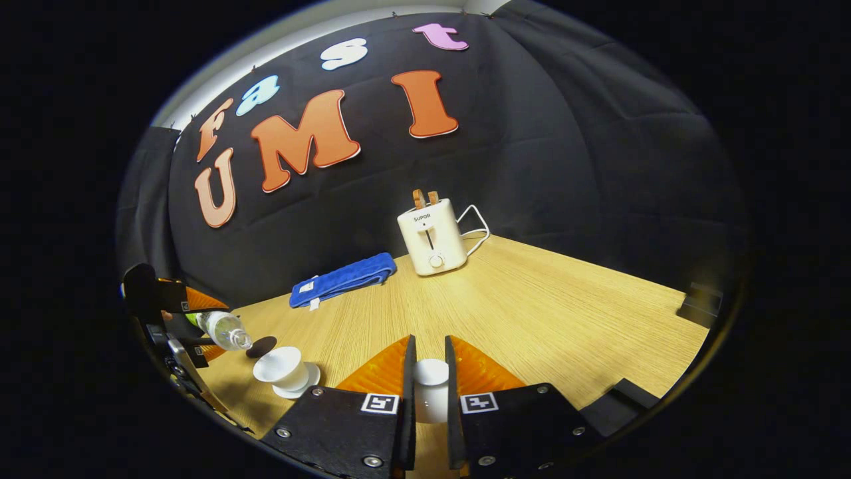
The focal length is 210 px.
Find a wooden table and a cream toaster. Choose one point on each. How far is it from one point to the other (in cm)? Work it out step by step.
Wooden table: pixel (532, 313), depth ≈ 22.1 cm
Cream toaster: pixel (433, 236), depth ≈ 44.3 cm
Gap in the image plane ≈ 16.1 cm
Depth gap = 44.3 - 22.1 = 22.2 cm
Total distance = √(gap in the image plane² + depth gap²) = √(16.1² + 22.2²) = 27.4 cm
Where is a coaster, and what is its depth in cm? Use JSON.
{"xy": [260, 345], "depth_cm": 29.7}
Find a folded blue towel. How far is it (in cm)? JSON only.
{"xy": [342, 279], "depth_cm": 58.5}
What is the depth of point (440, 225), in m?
0.437
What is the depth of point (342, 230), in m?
0.656
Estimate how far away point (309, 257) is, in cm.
66.1
